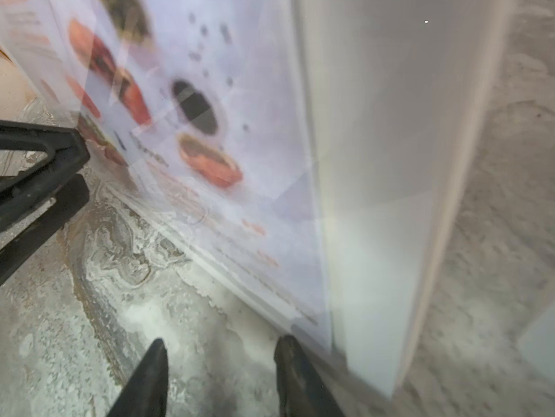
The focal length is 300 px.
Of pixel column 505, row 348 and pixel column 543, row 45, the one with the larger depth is pixel column 543, row 45.
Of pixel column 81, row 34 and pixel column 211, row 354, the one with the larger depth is pixel column 211, row 354.
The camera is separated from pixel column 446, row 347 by 0.09 m.
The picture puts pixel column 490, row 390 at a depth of 0.09 m.
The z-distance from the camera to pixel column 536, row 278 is 0.09 m.
